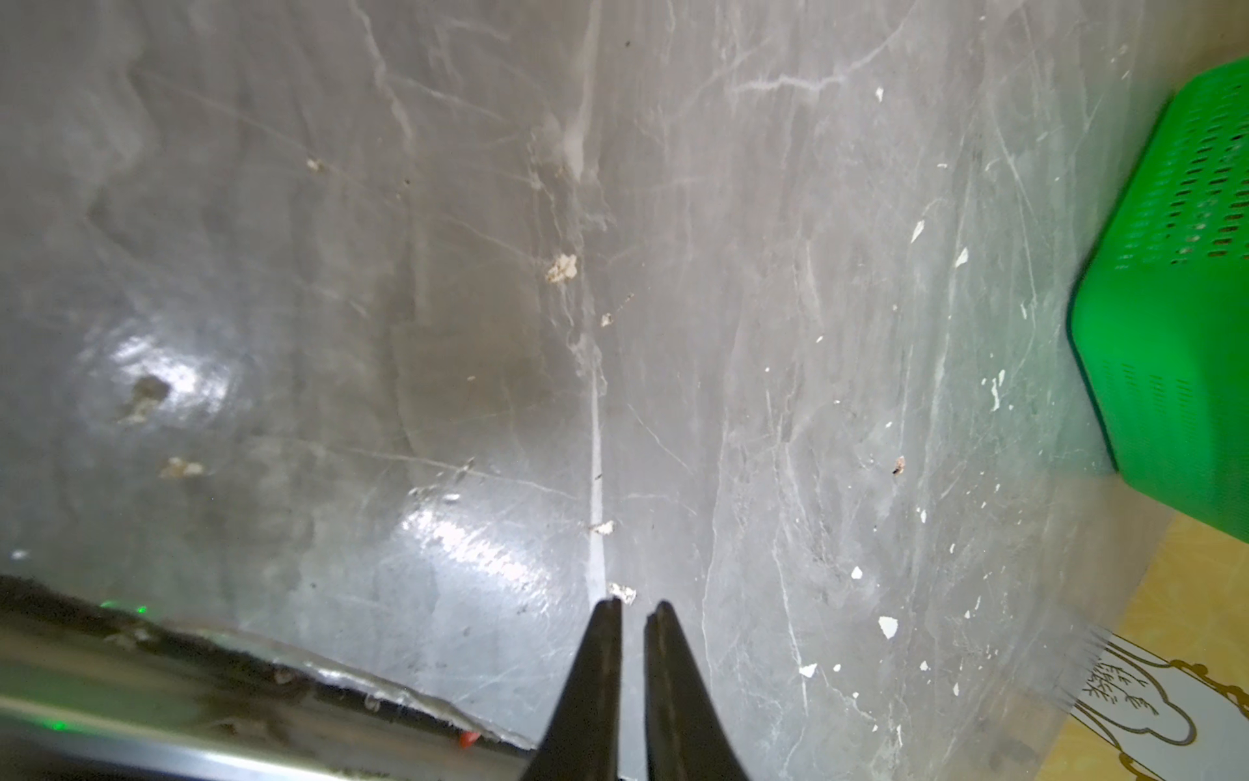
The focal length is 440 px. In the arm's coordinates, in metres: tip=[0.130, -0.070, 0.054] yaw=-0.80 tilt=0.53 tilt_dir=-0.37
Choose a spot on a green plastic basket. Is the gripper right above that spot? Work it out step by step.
Green plastic basket: at (1134, 294)
Where the gripper would land: (553, 512)
Offset right in the image ≈ 0.361 m
Offset up in the image ≈ 0.052 m
Image right, in the arm's axes = (cos(yaw), sin(yaw)) = (cos(-0.80), sin(-0.80)) = (0.697, -0.717)
Image up, in the arm's axes = (-sin(yaw), cos(yaw)) = (0.717, 0.697)
Move = offset right · image right + offset up · image up = 0.361 · (0.697, -0.717) + 0.052 · (0.717, 0.697) = (0.289, -0.223) m
New position = tip + move = (0.130, -0.070) + (0.289, -0.223) = (0.419, -0.293) m
Distance to move = √(0.289² + (-0.223)²) = 0.365 m
Lined up (within 0.02 m)? 0.365 ≥ 0.02, so no
